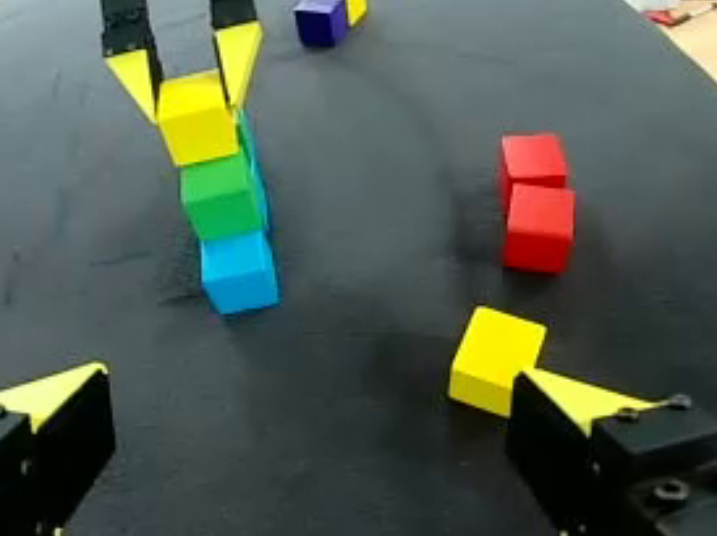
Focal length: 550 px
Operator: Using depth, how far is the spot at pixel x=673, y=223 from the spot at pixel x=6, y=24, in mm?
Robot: 707mm
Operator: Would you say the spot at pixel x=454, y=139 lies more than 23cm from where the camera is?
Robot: yes
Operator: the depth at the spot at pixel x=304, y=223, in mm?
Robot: 297mm
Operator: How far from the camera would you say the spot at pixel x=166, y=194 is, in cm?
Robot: 32.1cm
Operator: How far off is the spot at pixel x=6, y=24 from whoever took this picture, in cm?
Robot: 52.3cm
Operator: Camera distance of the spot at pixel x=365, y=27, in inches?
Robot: 16.1in
